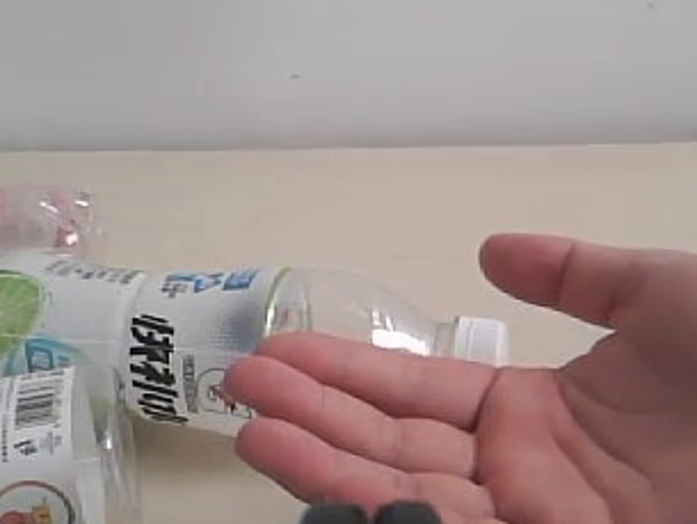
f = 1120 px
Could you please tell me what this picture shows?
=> An open hand reaches in from the right in front of clear plastic bottles lying on a pale tabletop, with a plain light grey area behind.
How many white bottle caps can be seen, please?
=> One white bottle cap can be seen.
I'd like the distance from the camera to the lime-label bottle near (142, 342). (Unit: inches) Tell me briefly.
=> 16 inches from the camera.
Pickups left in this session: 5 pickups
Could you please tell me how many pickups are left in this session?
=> 5 pickups
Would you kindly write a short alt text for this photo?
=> Open palm beside plastic drink bottles on a light surface.
